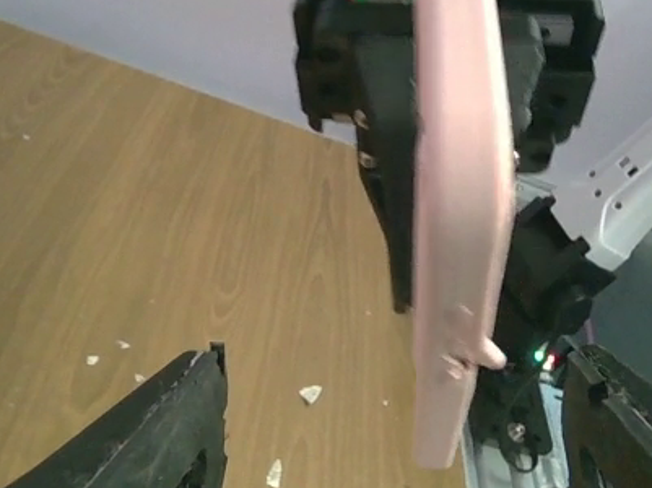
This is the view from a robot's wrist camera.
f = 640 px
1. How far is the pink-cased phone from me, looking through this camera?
Approx. 0.090 m.
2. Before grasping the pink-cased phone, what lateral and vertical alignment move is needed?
0.010 m to the right, 0.035 m up.
